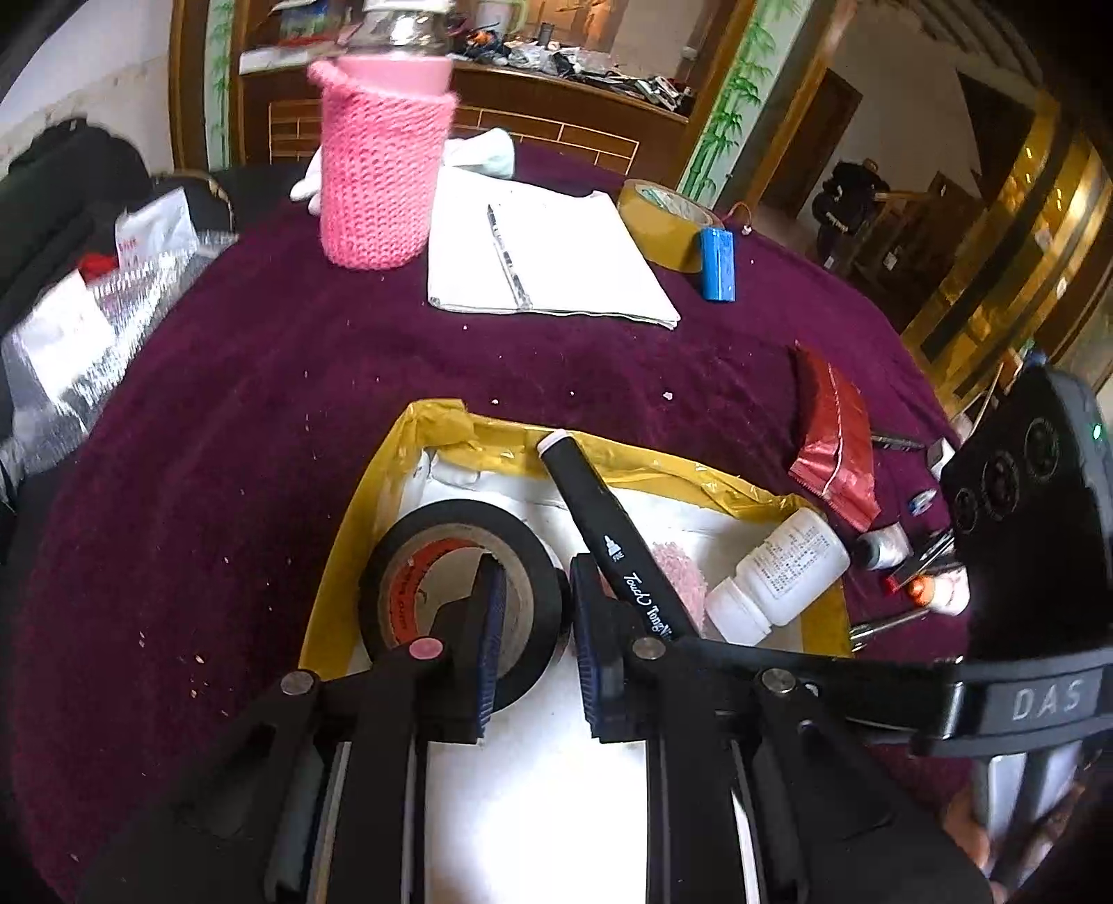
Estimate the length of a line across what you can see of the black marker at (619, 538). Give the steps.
Real size ≈ 1.5 cm
Endpoints: (592, 555), (637, 527)
Apparent size = sqrt((637 - 592)^2 + (555 - 527)^2) = 53 px
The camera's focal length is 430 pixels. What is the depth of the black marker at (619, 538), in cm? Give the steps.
Distance = focal length * real size / apparent size = 430 * 1.5 / 53 = 12.2 cm
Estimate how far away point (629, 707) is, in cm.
7.0
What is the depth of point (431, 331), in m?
0.23
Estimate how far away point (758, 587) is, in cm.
13.9
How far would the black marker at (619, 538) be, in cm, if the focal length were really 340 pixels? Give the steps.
Distance = focal length * real size / apparent size = 340 * 1.5 / 53 = 9.6 cm
